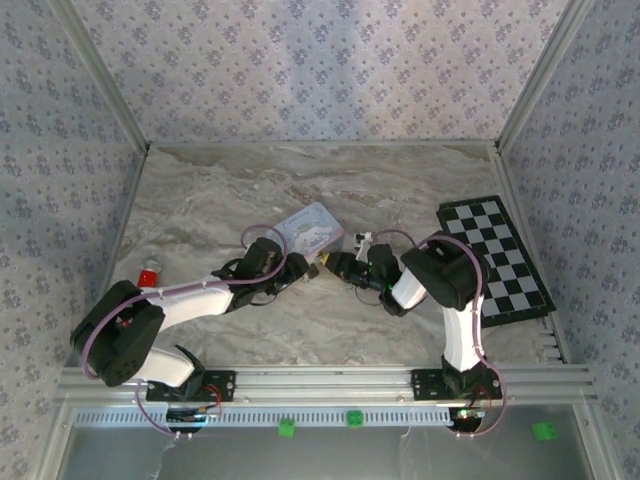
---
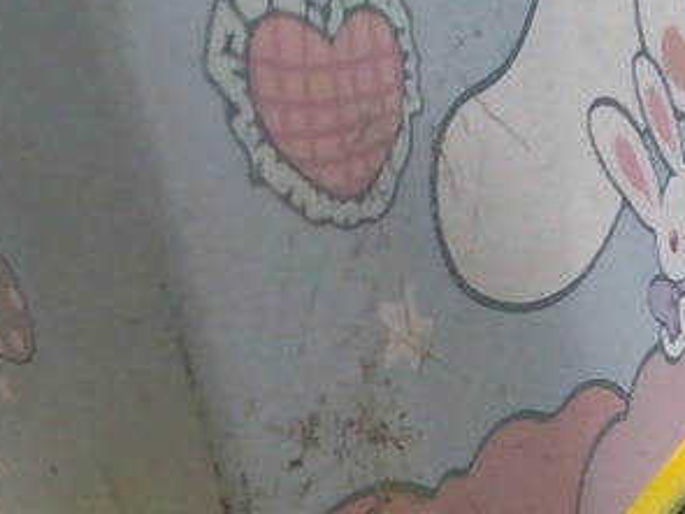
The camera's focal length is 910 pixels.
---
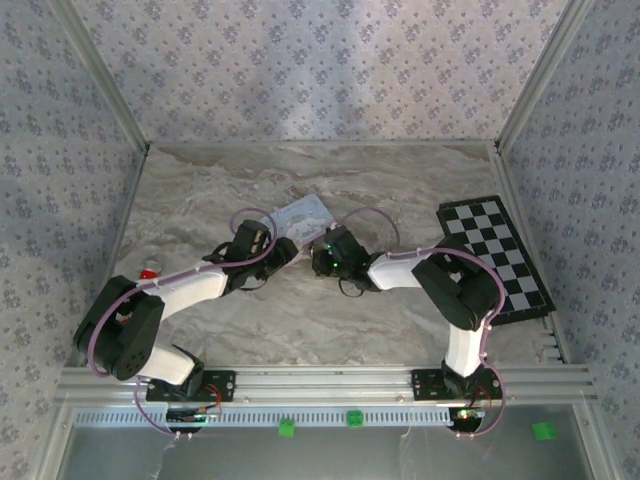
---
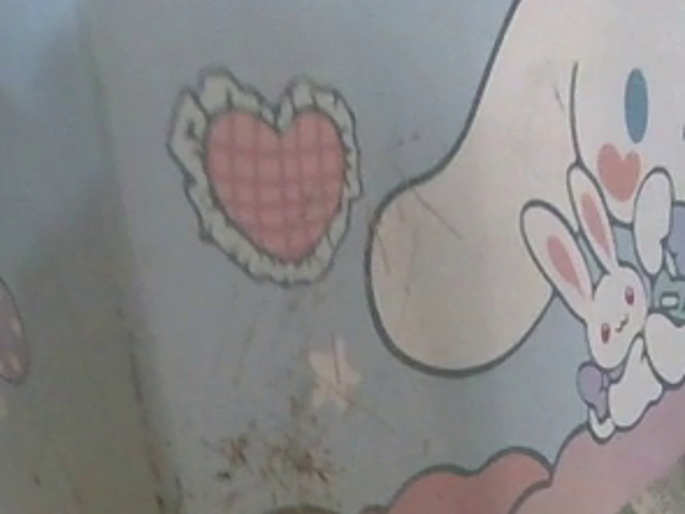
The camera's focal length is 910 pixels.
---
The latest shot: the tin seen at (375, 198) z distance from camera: 73 mm
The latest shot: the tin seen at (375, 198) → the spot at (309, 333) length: 12 mm
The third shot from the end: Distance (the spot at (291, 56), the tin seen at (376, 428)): 30 mm
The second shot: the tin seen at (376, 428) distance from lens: 73 mm
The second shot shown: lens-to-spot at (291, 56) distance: 63 mm
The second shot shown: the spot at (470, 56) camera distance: 77 mm
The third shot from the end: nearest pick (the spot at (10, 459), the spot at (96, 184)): the spot at (96, 184)
